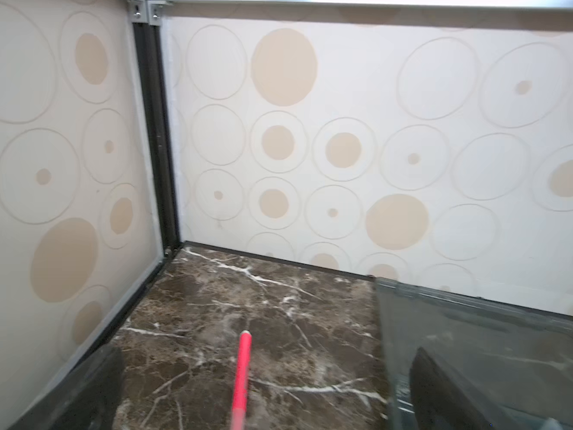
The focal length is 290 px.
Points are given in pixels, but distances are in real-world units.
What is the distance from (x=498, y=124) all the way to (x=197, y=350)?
0.53m

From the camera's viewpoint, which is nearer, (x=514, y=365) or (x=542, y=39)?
(x=542, y=39)

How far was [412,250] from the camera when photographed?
1.835 ft

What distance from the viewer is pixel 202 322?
43.5cm

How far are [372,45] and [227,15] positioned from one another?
21.8 cm

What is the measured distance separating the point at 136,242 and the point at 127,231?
37 millimetres

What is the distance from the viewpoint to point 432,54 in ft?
1.35

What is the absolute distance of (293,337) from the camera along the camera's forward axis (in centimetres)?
43.2

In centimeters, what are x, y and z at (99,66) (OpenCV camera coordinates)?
(-25.6, -18.9, 36.9)

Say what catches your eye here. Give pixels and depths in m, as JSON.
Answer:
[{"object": "thin red stick", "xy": [241, 387], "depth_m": 0.351}]

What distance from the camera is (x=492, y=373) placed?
1.377ft

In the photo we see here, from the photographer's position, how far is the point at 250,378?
0.38 metres

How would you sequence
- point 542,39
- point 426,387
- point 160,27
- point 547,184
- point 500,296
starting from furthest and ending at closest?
1. point 500,296
2. point 547,184
3. point 160,27
4. point 542,39
5. point 426,387

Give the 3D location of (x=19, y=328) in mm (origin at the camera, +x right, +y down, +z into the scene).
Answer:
(-310, 122, 323)

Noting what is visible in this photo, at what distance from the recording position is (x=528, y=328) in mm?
491

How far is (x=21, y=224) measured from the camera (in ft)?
0.99

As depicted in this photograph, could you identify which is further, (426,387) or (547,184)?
(547,184)

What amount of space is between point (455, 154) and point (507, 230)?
160 mm
